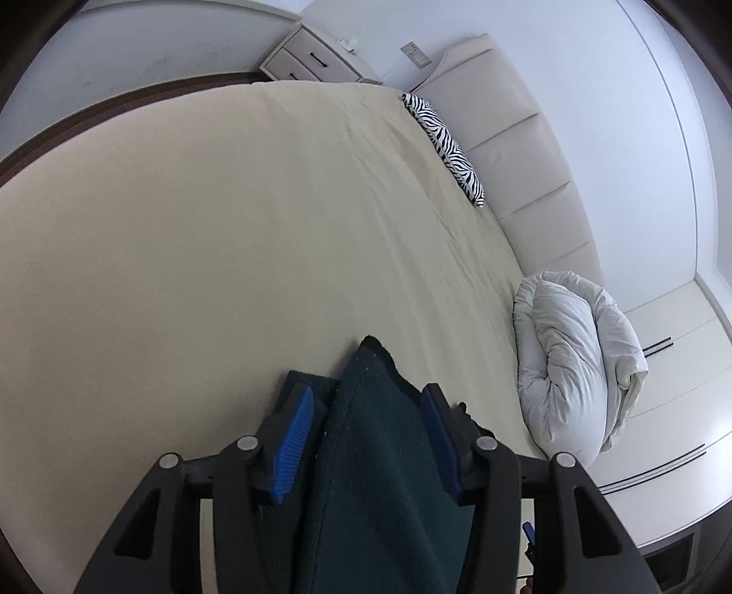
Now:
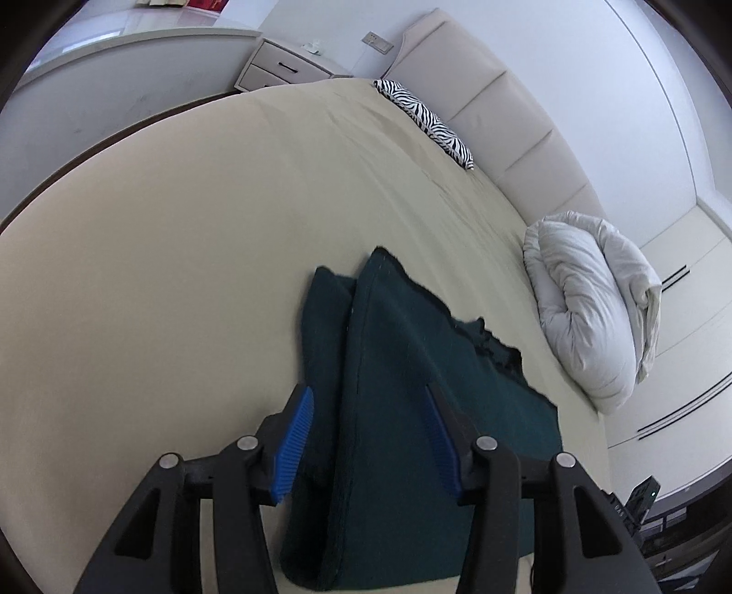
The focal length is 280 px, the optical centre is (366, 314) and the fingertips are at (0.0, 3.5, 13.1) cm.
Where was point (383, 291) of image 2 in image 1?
[366, 402]
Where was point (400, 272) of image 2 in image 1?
[389, 370]
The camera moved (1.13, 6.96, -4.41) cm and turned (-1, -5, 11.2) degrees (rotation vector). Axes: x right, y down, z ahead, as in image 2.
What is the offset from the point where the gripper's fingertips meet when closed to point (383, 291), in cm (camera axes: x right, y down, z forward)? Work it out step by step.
Match in image 1: (366, 402)
Lens distortion: small
Without the rotation = (366, 402) rotated by (1, 5, -11.2) degrees = (407, 393)
Parallax in y = 393 - 291 = 102 px
Pixels from centre = 393 - 314 = 79 px
Depth = (focal length * move down - pixels from centre * move ahead) / parallax = (280 * 6.96 - 79 * (-4.41)) / 102 = (1948.8 - (-348.39)) / 102 = 2297.19 / 102 = 22.5 cm
Right of the camera = (x - centre x) * depth / focal length = (383 - 366) * 22.5 / 280 = 1.4 cm
Down from the camera = (y - centre y) * depth / focal length = (291 - 314) * 22.5 / 280 = -1.8 cm
From the fingertips = (right, down, depth) - fingertips = (1.4, -1.8, 22.5) - (0.0, 3.5, 13.1) = (1.4, -5.3, 9.4) cm
Would closing now pinch that exact spot? no
